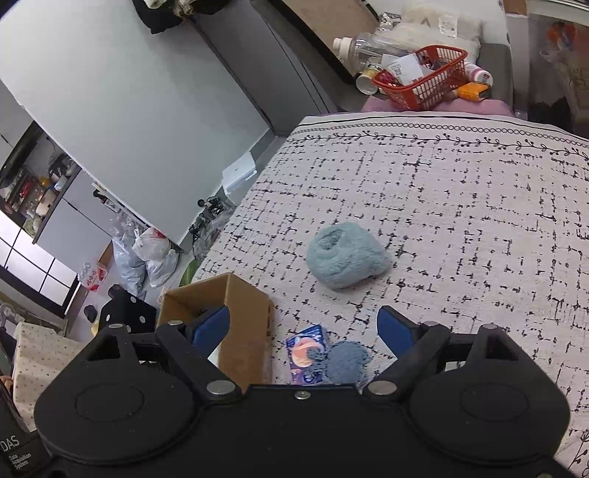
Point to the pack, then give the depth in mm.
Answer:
[302,352], 298 mm

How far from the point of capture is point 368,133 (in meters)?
0.461

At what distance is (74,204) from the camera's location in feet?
5.565

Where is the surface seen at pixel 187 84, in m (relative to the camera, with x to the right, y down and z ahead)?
(-0.586, -0.809, 1.146)

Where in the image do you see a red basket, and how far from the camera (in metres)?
(425, 81), 0.400 metres

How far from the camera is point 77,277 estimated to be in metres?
2.142

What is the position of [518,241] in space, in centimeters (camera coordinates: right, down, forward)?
(24.5, -0.1, 24.1)

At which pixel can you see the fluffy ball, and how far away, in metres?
[346,257], 0.296 metres

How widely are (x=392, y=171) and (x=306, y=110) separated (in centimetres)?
108.3

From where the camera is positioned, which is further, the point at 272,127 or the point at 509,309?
the point at 272,127

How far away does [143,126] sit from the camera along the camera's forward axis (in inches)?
41.72

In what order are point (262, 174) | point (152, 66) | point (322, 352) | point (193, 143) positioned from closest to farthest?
point (322, 352), point (262, 174), point (152, 66), point (193, 143)

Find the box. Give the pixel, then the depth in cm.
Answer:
[246, 342], 30.1 cm

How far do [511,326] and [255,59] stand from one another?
1.422 m

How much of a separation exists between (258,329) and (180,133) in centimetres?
123.8

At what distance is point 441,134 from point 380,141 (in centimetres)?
10.8

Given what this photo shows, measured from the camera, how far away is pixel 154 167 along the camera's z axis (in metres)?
1.165

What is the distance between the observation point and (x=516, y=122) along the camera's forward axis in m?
0.311

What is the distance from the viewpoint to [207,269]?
0.492m

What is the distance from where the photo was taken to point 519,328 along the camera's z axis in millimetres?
198

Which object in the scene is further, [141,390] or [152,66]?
[152,66]
